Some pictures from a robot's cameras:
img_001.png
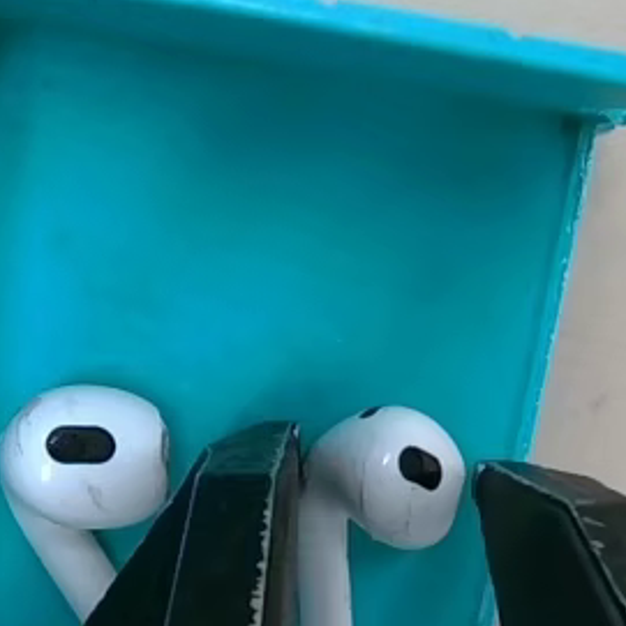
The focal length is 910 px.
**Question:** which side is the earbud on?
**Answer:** left

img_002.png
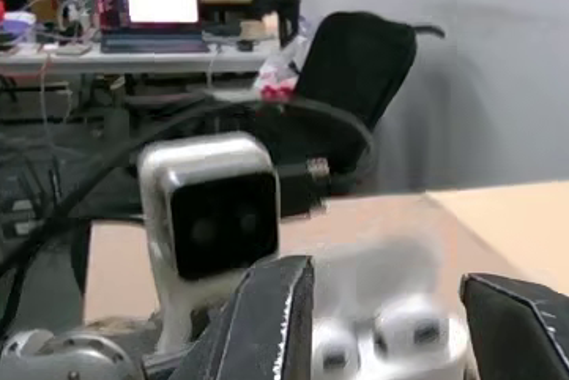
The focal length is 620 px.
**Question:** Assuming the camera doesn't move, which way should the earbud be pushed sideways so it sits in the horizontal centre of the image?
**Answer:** left

